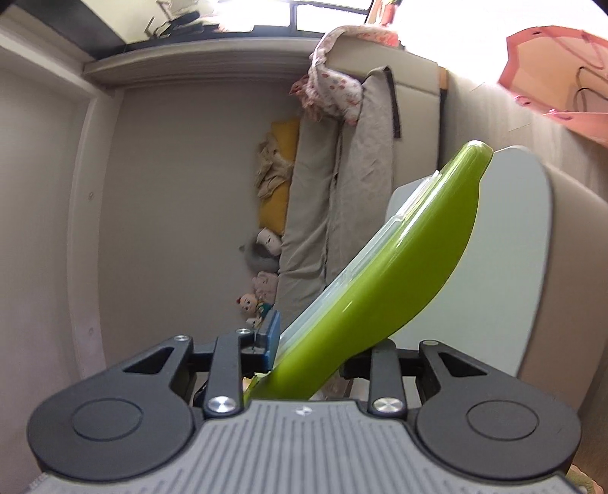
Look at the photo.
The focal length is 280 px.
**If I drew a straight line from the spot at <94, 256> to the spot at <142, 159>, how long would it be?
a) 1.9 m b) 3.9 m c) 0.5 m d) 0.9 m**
d) 0.9 m

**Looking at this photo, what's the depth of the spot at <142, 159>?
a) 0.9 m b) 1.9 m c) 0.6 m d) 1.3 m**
b) 1.9 m

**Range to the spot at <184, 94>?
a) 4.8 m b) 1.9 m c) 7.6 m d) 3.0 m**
b) 1.9 m

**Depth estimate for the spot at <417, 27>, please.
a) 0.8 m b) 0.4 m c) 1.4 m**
c) 1.4 m

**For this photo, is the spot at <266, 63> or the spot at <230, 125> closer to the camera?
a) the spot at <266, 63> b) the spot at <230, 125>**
a) the spot at <266, 63>

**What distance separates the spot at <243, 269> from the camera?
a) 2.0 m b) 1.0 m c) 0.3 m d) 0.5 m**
a) 2.0 m

